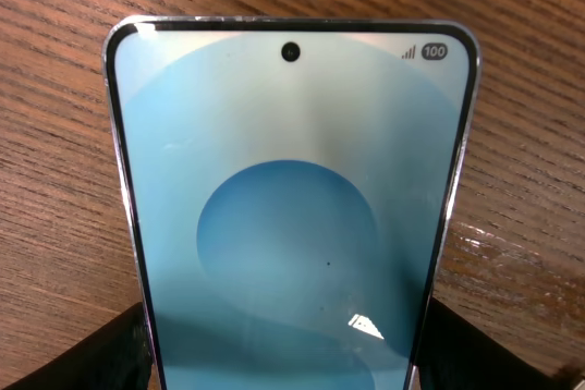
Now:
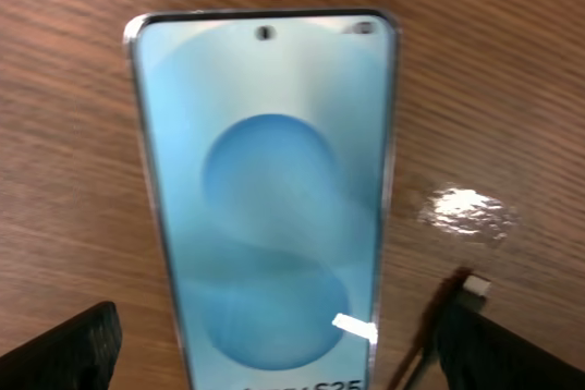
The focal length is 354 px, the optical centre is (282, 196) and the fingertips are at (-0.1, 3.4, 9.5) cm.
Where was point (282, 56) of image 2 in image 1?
[312, 84]
